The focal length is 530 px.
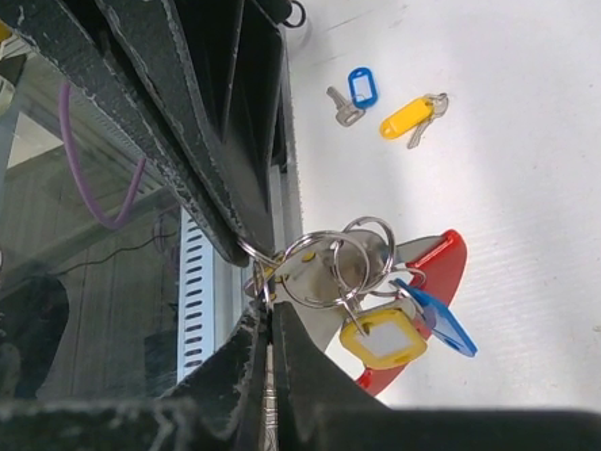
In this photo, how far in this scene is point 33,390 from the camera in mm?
540

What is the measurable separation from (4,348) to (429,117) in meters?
0.518

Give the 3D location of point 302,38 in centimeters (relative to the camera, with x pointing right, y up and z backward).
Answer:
(0.2, 19.3, -55.3)

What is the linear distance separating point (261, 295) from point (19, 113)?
78.7cm

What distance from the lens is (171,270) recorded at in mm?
516

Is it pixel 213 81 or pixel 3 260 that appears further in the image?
pixel 3 260

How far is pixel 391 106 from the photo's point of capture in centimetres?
46.7

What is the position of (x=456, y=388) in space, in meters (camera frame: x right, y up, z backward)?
(0.102, -0.107, -0.345)

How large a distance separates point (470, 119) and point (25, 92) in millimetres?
674

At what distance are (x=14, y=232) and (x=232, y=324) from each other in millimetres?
401

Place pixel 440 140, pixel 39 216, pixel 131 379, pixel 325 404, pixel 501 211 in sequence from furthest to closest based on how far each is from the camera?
pixel 39 216 → pixel 131 379 → pixel 440 140 → pixel 501 211 → pixel 325 404

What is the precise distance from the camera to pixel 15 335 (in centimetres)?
58.2

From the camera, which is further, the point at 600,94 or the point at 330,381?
the point at 600,94

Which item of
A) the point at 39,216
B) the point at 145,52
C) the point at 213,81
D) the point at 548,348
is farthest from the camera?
the point at 39,216

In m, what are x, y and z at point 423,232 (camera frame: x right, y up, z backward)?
(0.092, -0.006, -0.402)

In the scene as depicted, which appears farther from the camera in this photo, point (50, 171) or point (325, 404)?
point (50, 171)

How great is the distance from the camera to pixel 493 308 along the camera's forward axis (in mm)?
358

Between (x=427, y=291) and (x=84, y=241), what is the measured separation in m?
0.528

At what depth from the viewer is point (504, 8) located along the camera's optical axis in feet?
1.517

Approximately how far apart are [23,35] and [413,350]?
0.497ft

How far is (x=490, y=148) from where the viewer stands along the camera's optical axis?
0.411 meters

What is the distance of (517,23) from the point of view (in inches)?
17.72

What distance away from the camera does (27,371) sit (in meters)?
0.554
